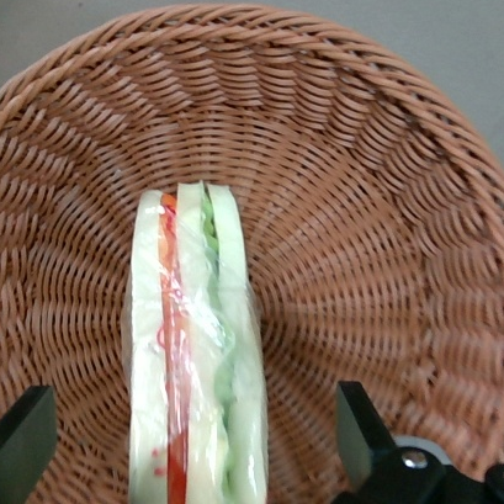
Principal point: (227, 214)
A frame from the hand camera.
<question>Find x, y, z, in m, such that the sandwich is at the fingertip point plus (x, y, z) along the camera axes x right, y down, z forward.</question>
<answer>(0.000, -0.004, 0.014)</answer>
